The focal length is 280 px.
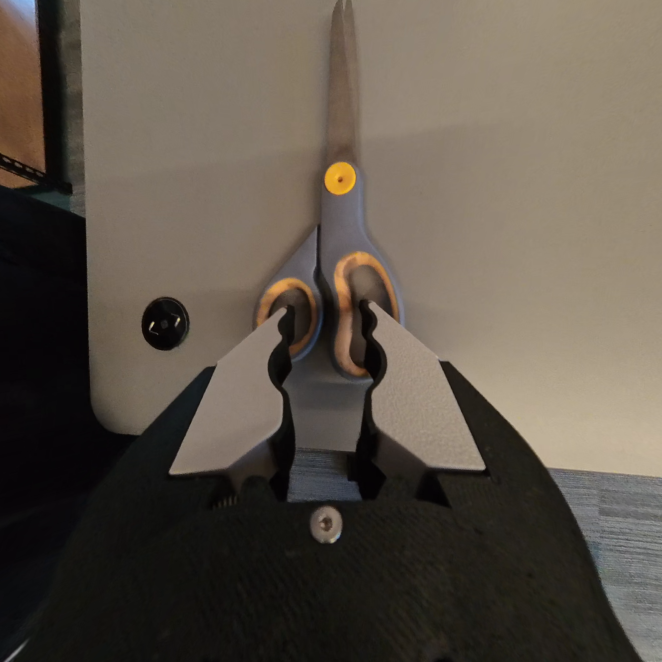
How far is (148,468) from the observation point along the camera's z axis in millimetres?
63

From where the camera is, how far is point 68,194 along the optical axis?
43.75 inches

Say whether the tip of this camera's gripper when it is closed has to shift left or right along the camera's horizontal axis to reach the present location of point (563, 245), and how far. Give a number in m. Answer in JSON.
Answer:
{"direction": "right", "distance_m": 0.119}

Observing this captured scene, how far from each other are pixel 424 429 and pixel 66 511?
228mm

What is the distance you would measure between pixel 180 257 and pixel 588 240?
9.08 inches

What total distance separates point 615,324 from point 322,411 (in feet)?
0.511

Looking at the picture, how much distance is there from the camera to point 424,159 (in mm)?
152

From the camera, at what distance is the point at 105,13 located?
0.188 meters

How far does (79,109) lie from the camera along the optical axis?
1103mm

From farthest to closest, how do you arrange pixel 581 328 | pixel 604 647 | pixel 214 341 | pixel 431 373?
pixel 214 341
pixel 581 328
pixel 431 373
pixel 604 647

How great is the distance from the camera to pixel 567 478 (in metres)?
0.802

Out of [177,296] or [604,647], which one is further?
[177,296]

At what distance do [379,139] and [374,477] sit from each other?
7.57 inches

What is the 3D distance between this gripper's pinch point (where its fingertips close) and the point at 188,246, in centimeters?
10.4

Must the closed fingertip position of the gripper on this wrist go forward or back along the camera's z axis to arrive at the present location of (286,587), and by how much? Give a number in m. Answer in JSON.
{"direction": "back", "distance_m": 0.110}

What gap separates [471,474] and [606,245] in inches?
5.78

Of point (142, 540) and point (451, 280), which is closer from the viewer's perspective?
point (142, 540)

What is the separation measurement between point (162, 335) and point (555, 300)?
23.1cm

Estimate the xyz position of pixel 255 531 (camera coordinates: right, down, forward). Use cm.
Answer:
(-1.3, 3.6, 4.9)

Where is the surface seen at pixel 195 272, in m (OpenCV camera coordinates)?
(-0.088, -0.038, 0.180)

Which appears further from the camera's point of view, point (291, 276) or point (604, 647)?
point (291, 276)

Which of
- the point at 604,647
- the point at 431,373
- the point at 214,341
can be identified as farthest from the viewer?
the point at 214,341

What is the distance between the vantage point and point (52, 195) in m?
1.120

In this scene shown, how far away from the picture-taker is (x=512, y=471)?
0.062 metres

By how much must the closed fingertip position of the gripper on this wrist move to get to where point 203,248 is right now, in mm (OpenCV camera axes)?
(-80, -40, 26)

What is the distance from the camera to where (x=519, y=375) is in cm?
14.5

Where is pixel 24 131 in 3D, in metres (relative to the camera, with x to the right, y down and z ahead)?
(-1.155, -0.754, 1.048)
